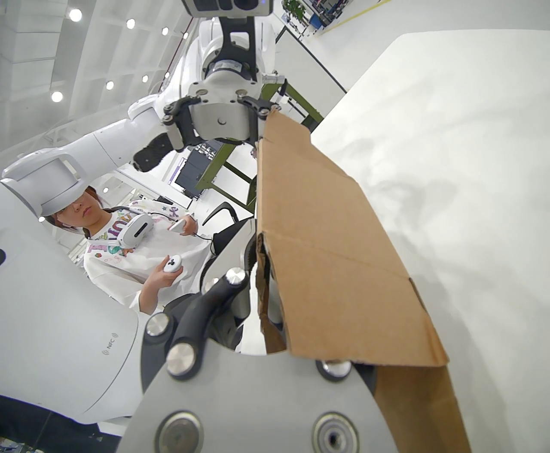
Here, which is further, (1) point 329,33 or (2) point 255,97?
(1) point 329,33

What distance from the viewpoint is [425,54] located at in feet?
1.066

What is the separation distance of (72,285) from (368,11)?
3.342 metres

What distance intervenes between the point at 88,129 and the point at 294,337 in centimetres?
680.9

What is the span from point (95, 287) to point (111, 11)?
19.114ft

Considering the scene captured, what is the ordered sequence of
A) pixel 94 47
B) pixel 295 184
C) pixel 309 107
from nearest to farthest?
1. pixel 295 184
2. pixel 309 107
3. pixel 94 47

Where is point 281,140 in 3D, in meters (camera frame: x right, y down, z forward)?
(0.007, -0.050, 0.136)

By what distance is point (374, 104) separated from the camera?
388mm

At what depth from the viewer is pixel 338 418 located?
0.043 m

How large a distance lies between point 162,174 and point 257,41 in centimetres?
577.2

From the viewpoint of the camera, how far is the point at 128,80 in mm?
4996

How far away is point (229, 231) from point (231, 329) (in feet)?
2.661

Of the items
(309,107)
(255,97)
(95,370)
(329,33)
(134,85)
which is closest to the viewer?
(255,97)

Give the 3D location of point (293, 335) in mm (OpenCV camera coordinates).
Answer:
(6, 34, 56)

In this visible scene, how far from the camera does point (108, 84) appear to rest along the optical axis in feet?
14.902

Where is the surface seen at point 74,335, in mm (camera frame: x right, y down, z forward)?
(-332, 204, 315)

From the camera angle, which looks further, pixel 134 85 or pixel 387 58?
pixel 134 85

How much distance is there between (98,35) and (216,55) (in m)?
5.831

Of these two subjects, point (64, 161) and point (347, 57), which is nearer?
point (64, 161)

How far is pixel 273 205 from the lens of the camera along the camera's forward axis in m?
0.090

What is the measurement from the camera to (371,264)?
0.093 metres

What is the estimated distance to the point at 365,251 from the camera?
97 mm

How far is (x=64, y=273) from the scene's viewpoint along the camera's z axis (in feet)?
1.112
